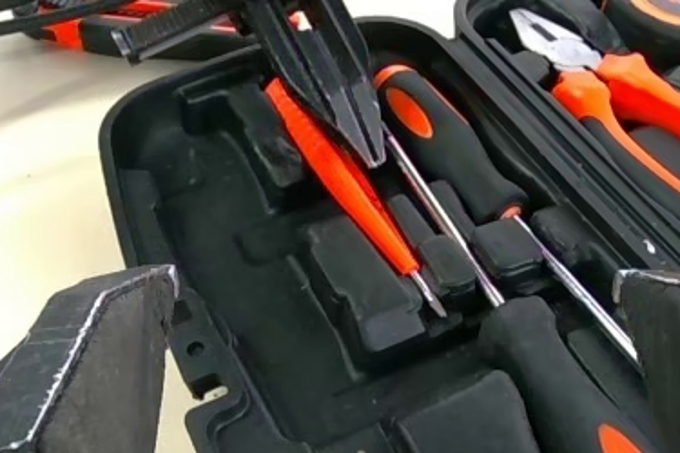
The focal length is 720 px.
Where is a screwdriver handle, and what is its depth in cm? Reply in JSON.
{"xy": [441, 140], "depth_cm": 25.5}
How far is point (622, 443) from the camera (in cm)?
18.3
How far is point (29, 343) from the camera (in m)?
0.07
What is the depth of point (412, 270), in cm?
22.3
